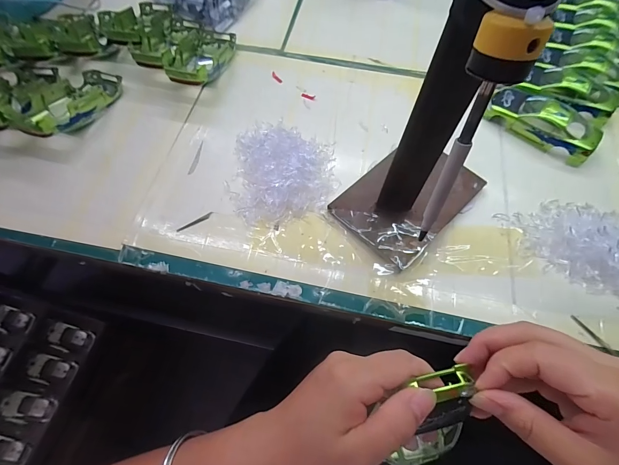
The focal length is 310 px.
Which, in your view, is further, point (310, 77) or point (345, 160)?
point (310, 77)

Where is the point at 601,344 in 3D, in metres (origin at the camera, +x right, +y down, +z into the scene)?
(0.259, 0.100, 0.278)

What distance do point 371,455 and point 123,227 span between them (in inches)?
12.02

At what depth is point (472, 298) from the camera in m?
0.298

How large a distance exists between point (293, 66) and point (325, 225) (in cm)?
25.1

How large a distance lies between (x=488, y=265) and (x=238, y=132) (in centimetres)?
31.5

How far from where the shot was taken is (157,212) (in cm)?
33.2

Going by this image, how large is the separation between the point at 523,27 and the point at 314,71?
34.9cm

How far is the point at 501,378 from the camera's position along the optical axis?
16.7 cm

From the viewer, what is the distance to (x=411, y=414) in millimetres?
159

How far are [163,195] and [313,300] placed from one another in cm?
20.1

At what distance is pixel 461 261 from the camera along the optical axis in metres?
0.315

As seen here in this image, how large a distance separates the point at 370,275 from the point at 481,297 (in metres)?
0.107

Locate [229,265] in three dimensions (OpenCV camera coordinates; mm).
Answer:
(-79, 33, 310)

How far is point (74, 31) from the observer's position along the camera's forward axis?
0.416m

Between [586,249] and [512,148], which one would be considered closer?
[586,249]

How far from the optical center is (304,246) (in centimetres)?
32.0

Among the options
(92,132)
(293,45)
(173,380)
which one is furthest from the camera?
(173,380)

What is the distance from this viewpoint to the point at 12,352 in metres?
0.688

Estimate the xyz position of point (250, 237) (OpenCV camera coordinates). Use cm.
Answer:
(-6.2, 0.5, 32.3)

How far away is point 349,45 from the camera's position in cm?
46.0

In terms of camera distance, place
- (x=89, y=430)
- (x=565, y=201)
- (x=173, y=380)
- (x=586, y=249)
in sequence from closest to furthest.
(x=586, y=249) → (x=565, y=201) → (x=89, y=430) → (x=173, y=380)

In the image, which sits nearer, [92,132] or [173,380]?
[92,132]
